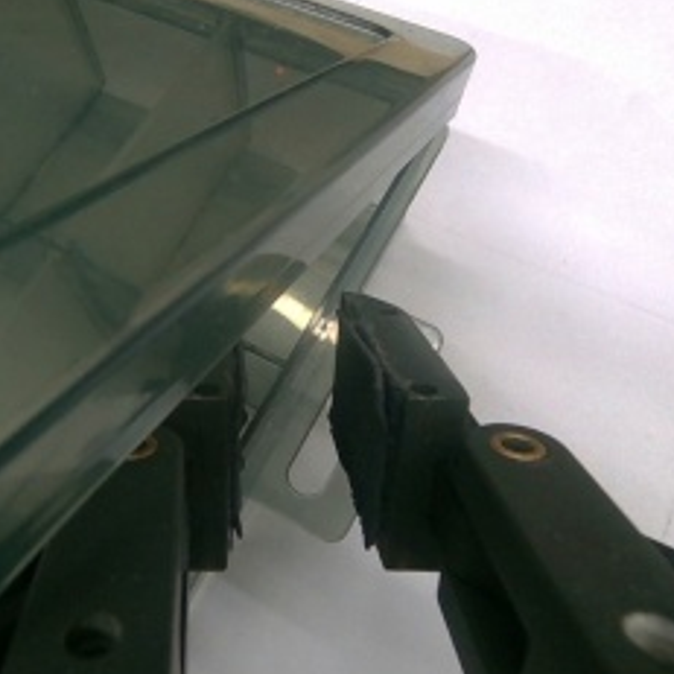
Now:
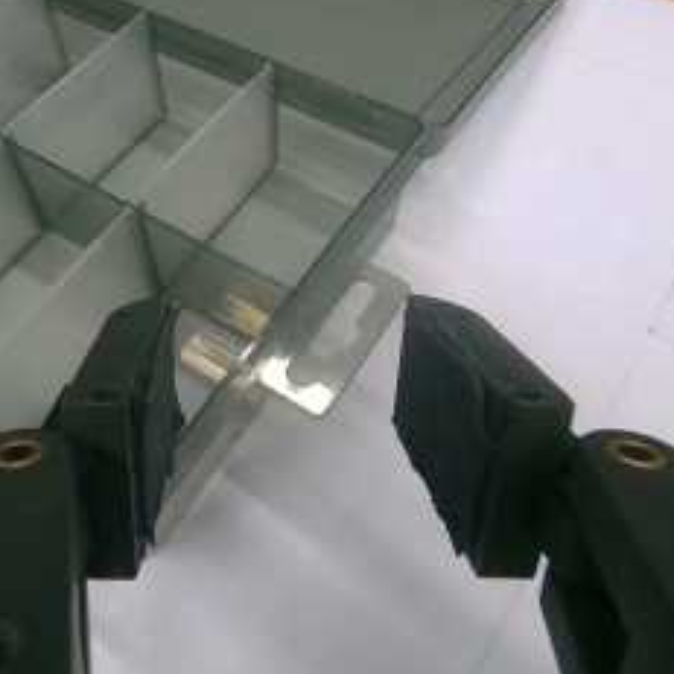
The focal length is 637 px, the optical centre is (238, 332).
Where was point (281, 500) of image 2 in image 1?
[298, 601]
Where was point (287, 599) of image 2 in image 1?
out of view
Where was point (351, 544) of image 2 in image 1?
[393, 652]
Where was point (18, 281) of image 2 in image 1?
out of view
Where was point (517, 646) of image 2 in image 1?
out of view
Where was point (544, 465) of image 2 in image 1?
on the gripper
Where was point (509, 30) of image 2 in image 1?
out of view
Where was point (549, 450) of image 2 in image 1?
on the gripper
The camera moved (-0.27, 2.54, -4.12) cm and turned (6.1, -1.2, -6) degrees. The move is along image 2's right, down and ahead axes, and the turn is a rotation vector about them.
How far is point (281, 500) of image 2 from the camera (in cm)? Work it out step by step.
Match in image 1: (298, 601)
Lens distortion: small
Without the rotation = (298, 601) rotated by (-6.1, 1.2, 6) degrees = (281, 691)
Disparity in y = 691 - 500 = 191 px
Pixels from centre = 691 - 332 = 359 px
Depth = (focal length * move down - pixels from centre * move ahead) / disparity = (637 * 2.54 - 359 * (-4.12)) / 191 = (1617.98 - (-1479.08)) / 191 = 3097.06 / 191 = 16.2 cm
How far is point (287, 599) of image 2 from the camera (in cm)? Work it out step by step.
Match in image 1: out of view, so can't triangulate
Depth by eye ≈ 14.9 cm
